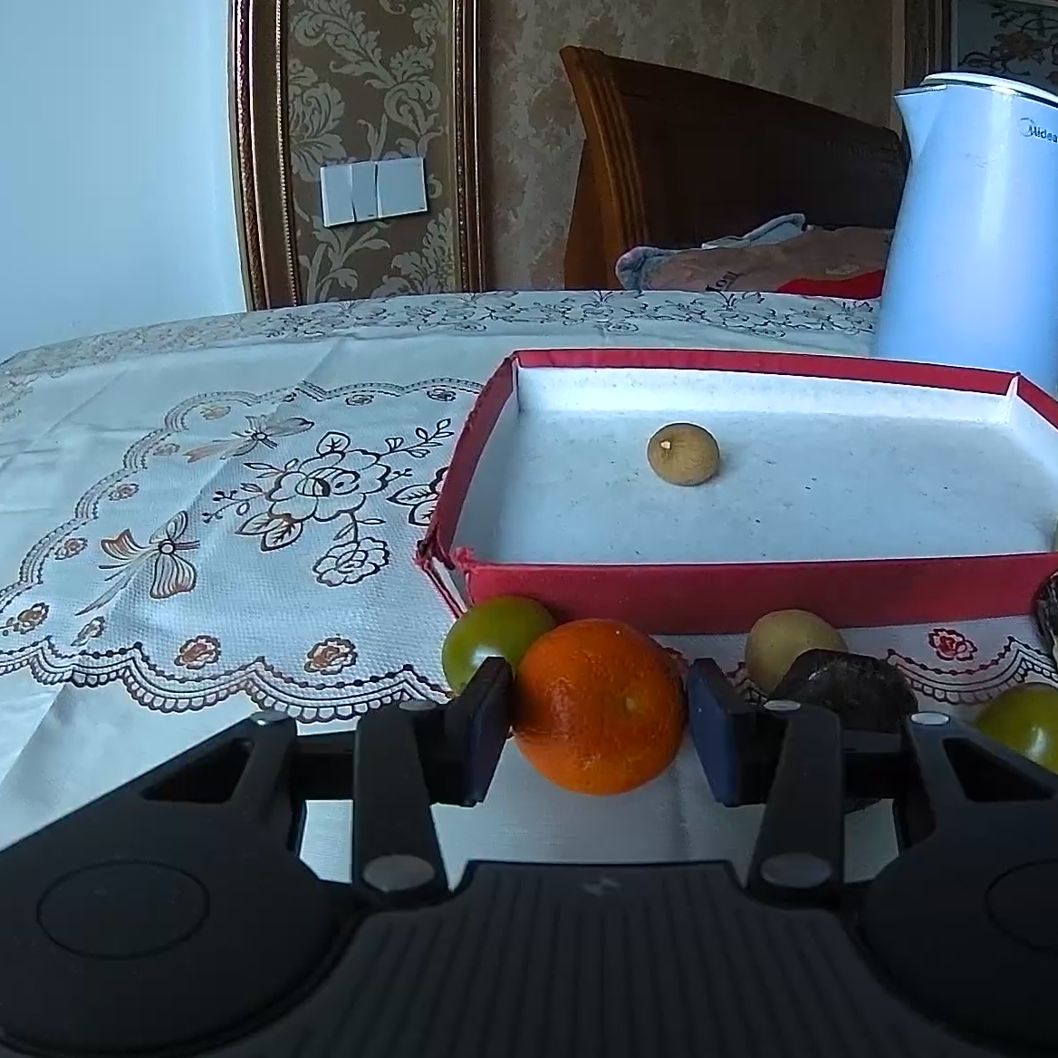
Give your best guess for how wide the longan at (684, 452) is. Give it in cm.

3.3 centimetres wide.

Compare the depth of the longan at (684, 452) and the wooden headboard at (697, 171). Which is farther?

The wooden headboard, I'd say.

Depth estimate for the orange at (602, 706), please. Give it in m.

The orange at (602, 706) sits about 0.140 metres away.

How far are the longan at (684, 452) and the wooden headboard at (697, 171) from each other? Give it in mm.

Just about 1246 millimetres.

